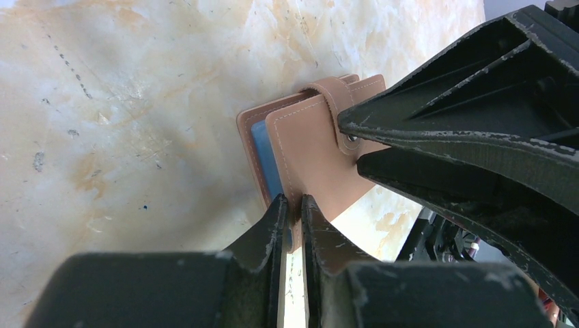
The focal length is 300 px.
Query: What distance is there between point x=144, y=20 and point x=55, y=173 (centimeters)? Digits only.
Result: 6.4
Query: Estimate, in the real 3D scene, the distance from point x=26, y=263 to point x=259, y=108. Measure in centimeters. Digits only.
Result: 10.4
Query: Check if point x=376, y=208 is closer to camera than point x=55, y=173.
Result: Nope
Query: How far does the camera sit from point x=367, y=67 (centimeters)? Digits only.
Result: 22.1
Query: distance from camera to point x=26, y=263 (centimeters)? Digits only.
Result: 9.2
